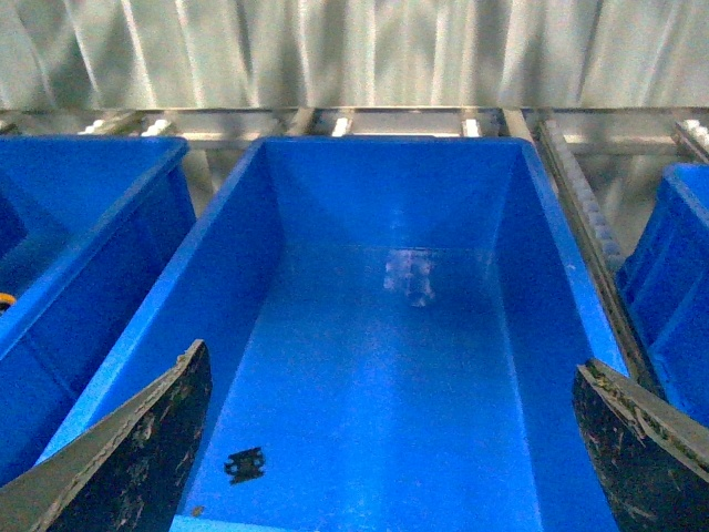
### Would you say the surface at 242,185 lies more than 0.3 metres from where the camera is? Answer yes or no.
Yes.

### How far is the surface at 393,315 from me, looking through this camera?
0.583 metres.

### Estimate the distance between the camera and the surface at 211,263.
0.461 metres.

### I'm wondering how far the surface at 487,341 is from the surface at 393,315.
0.123 metres.

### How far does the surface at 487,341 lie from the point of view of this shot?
0.542 metres.

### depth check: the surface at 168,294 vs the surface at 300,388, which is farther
The surface at 300,388.

